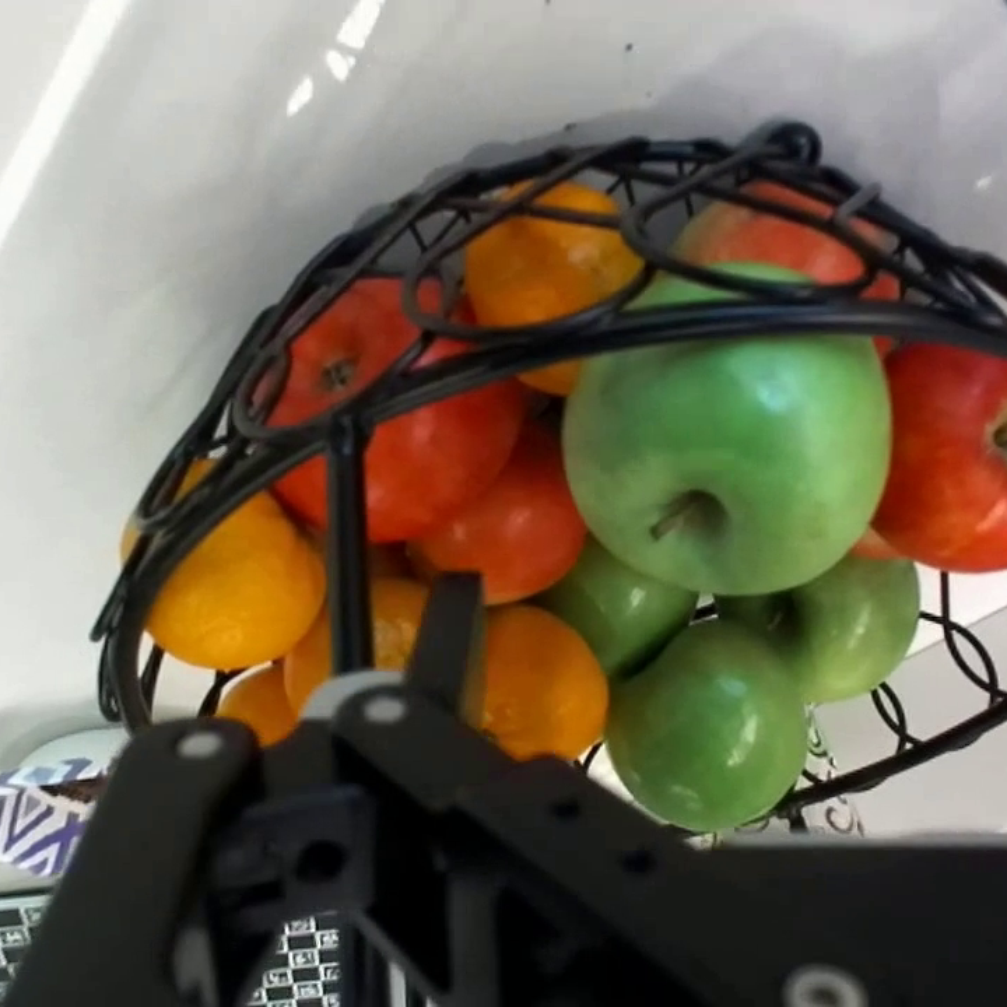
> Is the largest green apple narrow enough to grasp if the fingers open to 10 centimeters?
yes
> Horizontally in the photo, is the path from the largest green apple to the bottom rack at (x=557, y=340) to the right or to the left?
left
